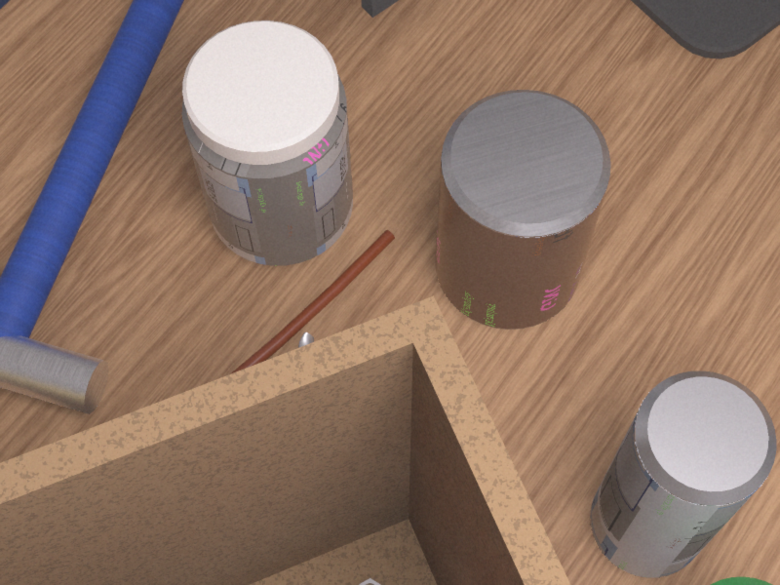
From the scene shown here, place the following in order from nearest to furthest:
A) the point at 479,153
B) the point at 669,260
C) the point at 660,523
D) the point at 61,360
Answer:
1. the point at 660,523
2. the point at 479,153
3. the point at 61,360
4. the point at 669,260

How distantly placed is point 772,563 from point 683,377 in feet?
0.50

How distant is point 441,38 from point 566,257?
0.19 m

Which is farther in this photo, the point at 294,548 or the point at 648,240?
the point at 648,240

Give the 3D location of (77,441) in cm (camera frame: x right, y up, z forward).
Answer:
(-9.5, -4.5, 39.0)

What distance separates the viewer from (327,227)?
25.04 inches

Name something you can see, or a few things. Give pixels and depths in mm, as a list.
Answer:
- can (518, 207): 547 mm

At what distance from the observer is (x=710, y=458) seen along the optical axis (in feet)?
1.56

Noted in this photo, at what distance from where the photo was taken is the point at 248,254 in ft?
2.12

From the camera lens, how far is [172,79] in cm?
70.6

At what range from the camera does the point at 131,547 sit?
469 millimetres

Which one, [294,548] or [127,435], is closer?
[127,435]

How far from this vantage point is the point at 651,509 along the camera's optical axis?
19.73 inches

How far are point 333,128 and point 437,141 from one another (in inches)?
4.80

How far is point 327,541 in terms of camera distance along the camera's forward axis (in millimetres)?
576

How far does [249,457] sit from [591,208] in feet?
0.65

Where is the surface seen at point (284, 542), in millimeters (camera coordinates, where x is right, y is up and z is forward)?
(-45, -107, 549)

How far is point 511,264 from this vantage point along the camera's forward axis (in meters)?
0.57
